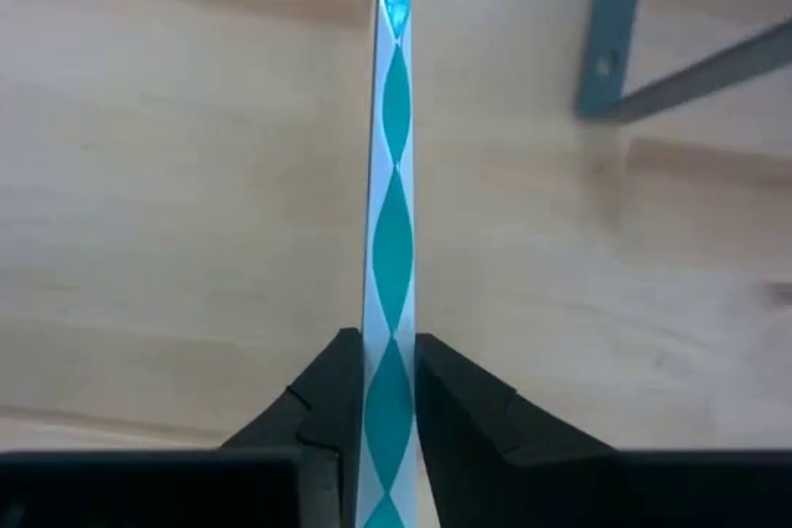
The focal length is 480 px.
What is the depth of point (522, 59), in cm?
15.9
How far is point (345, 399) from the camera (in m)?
0.07
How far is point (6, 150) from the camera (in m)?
0.15
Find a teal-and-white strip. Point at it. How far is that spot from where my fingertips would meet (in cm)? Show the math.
Where the fingertips would meet: pixel (387, 351), depth: about 11.0 cm
Teal-and-white strip: pixel (392, 220), depth: about 10.3 cm
Forward = object depth - fingertip depth = 10.3 - 11.0 = -0.7 cm
Right of the fingertips: about 0.0 cm
Down from the fingertips: about -2.9 cm
Total distance = sqrt(forward^2 + right^2 + down^2) = sqrt((-0.7)^2 + 0.0^2 + (-2.9)^2) = 3.0 cm
